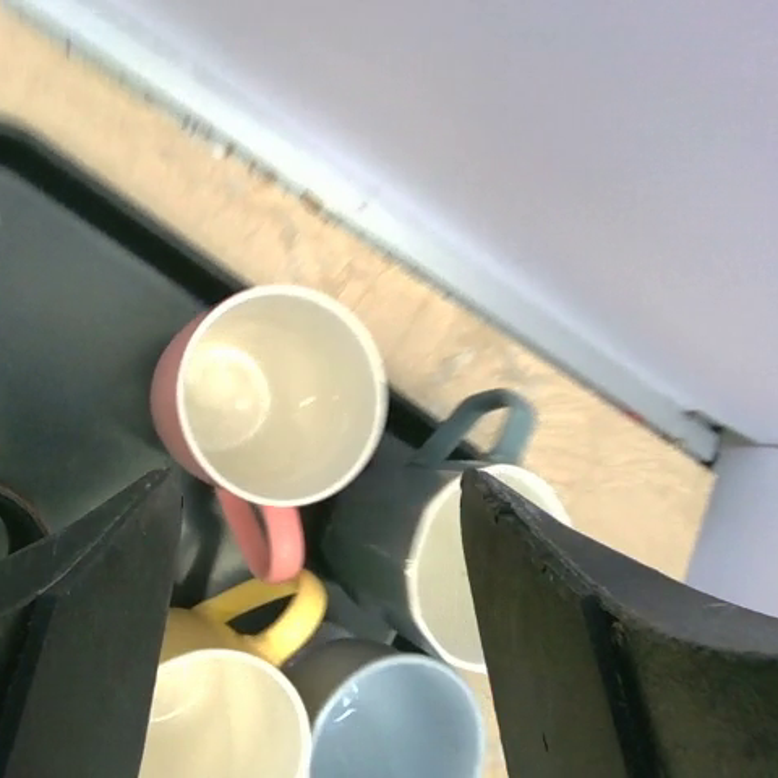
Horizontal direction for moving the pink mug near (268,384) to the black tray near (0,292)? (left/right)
Left.
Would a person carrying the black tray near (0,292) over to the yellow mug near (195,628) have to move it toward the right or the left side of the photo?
Right.
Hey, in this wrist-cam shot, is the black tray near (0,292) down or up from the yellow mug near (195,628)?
Up.
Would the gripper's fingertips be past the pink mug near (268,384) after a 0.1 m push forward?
Nope.
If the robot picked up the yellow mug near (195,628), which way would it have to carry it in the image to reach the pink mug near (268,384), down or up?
Up.
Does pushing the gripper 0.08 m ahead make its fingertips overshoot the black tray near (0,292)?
Nope.
